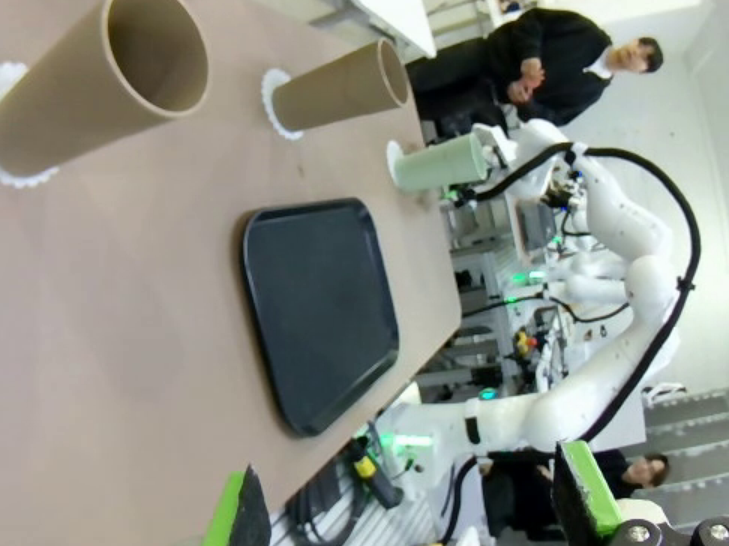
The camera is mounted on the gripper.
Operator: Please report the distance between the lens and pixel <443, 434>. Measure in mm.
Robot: Approximately 1079 mm.
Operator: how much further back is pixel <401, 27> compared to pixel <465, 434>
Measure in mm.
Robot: Approximately 213 mm.
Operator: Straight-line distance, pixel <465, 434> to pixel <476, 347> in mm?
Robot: Approximately 1961 mm.
